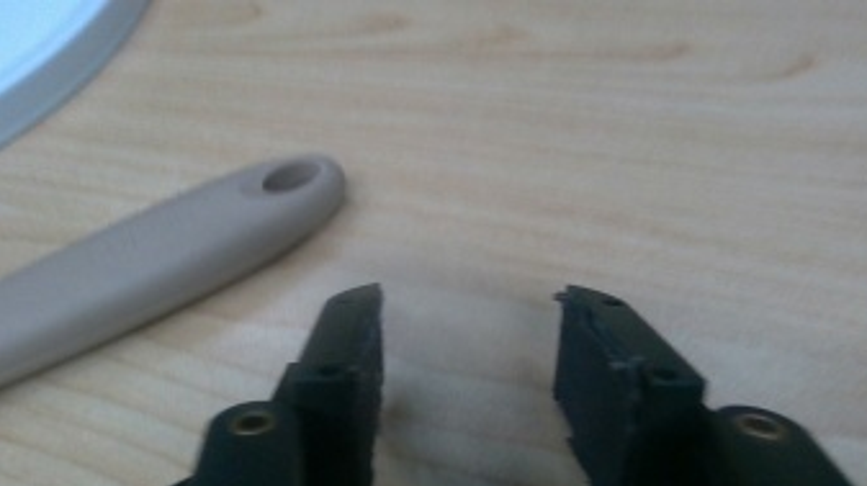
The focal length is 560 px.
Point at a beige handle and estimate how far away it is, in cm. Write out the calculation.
Pixel: (178, 250)
Opposite edges: (77, 241), (119, 332)
Apparent size = sqrt((119 - 77)**2 + (332 - 241)**2) = 100 px
Physical size ~ 2.2 cm
Distance from the camera = focal length * physical size / apparent size = 560 * 2.2 / 100 = 12.3 cm
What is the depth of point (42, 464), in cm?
11.4
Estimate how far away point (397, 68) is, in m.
0.167
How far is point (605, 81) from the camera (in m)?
0.158
